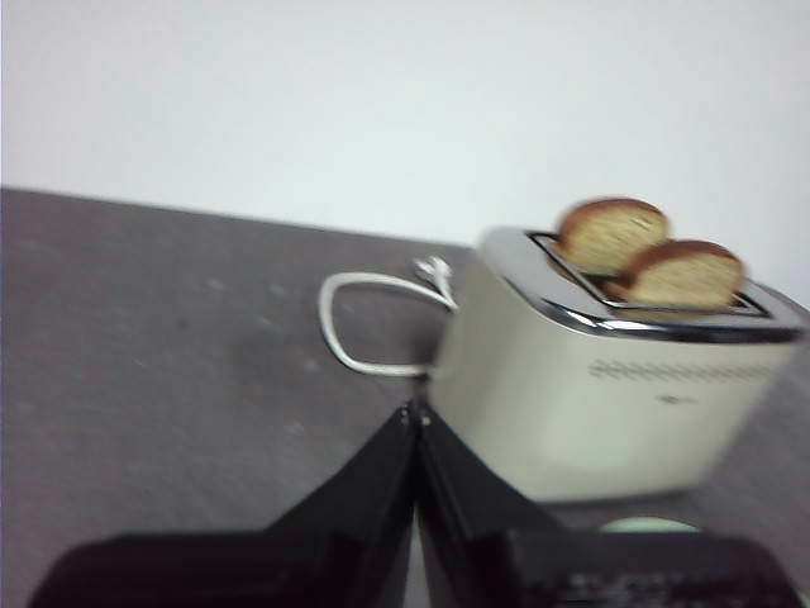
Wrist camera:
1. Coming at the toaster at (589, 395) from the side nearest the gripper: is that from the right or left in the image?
left
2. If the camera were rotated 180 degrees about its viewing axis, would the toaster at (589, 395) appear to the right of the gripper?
no
